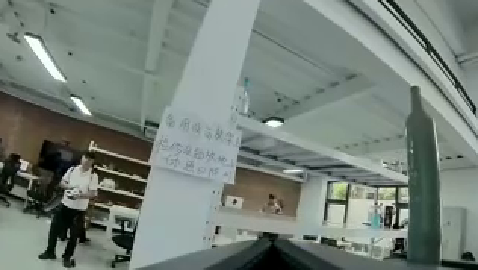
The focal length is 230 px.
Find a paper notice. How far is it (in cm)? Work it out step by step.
Position in the image: (191, 146)
Endpoints: (158, 136), (236, 155)
Span in the image = √((236 − 158)² + (155 − 136)²) = 80 px
True span ≈ 27.4 cm
Depth = focal length × true span ÷ span in the image = 230 × 27.4 ÷ 80 = 78.8 cm
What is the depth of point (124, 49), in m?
2.294
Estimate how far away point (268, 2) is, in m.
1.248
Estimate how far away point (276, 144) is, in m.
1.343
